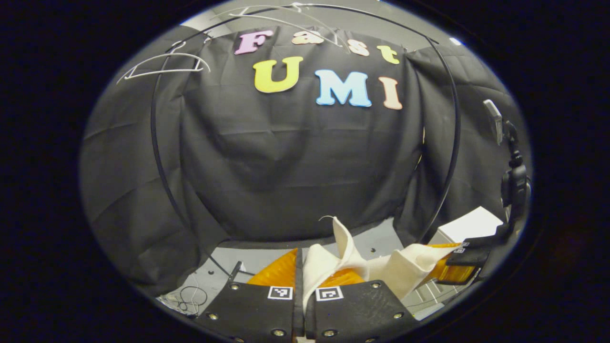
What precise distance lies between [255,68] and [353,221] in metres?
1.287

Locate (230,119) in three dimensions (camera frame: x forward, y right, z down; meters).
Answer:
(0.728, -0.410, -0.343)

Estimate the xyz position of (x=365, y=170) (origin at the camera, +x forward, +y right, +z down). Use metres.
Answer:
(0.822, 0.347, -0.021)

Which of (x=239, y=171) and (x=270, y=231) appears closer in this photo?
(x=239, y=171)

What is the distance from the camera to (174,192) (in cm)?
66.3

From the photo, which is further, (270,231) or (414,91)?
(270,231)

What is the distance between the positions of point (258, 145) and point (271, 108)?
233mm

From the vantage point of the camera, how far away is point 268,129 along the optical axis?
0.766 m

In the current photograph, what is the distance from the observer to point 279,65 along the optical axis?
0.671 m

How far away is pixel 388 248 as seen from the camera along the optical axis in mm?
1023

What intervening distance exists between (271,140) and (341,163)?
15.78 inches

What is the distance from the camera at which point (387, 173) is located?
0.838m

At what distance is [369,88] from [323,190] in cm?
74.7

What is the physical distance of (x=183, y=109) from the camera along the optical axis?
2.029 ft

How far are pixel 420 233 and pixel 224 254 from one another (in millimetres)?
1693

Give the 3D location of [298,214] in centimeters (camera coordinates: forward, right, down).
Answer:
(94.9, -4.2, 29.7)

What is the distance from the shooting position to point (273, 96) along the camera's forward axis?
71.1 cm

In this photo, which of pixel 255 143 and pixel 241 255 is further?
pixel 241 255

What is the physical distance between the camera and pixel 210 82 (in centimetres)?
59.2

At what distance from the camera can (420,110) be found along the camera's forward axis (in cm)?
69.5

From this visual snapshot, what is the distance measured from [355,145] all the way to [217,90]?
858 mm
